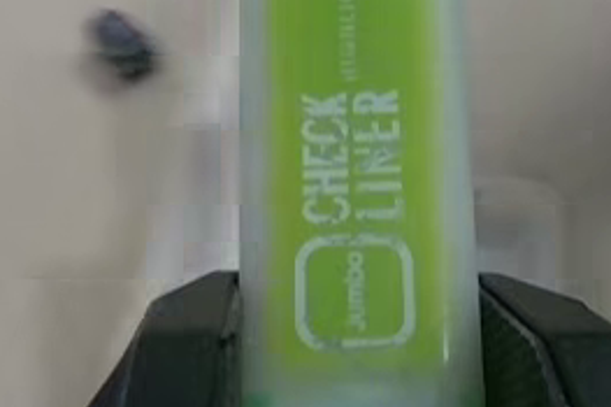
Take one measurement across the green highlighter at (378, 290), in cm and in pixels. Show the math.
Physical size ≈ 2.3 cm
Edge pixels: (242, 290), (477, 290)
Size in the image = 477 - 242 = 235 px
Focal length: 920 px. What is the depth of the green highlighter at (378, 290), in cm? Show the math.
Distance = focal length * physical size / size in the image = 920 * 2.3 / 235 = 9.0 cm
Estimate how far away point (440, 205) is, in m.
0.091
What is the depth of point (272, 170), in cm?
9.3
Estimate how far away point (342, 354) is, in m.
0.087
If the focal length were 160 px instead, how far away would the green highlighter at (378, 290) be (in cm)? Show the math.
Distance = focal length * physical size / size in the image = 160 * 2.3 / 235 = 1.6 cm
